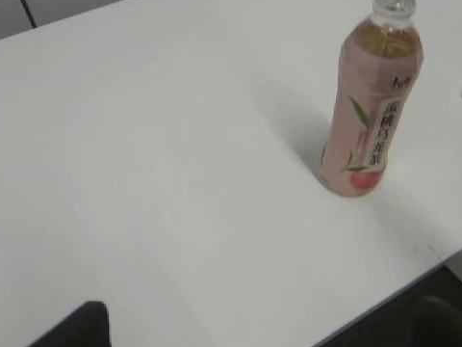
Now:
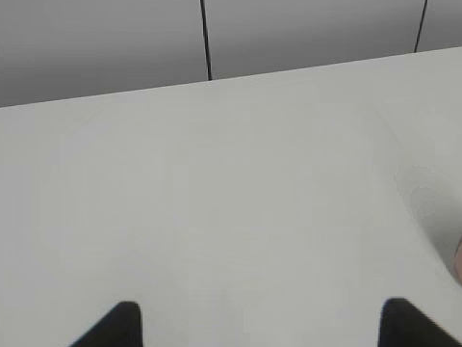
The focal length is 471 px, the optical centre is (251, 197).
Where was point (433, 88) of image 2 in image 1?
out of view
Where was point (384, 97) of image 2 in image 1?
[226, 10]
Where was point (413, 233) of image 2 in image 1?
[282, 152]
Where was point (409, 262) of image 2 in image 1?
[284, 182]
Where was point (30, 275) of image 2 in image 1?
out of view
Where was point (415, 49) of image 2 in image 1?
out of view
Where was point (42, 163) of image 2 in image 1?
out of view
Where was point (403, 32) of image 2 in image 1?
out of view
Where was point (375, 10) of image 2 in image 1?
out of view
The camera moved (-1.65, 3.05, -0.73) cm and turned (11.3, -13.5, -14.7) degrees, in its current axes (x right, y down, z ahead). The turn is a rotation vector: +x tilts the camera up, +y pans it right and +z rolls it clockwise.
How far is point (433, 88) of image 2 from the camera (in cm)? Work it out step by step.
Match in image 1: out of view, so can't triangulate
Depth by eye ≈ 56.7 cm
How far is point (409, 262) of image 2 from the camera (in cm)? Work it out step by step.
Match in image 1: (284, 182)
Lens distortion: small
Without the rotation = (284, 182) rotated by (-11.3, 13.5, 14.7) degrees = (391, 301)
Disparity in y = 301 − 262 = 39 px
Pixels from centre = 301 − 197 = 104 px
Depth = (focal length × move down − pixels from centre × move ahead) ÷ disparity = (471 × 3.05 − 104 × (-0.73)) ÷ 39 = (1436.55 − (-75.92)) ÷ 39 = 1512.47 ÷ 39 = 38.8 cm
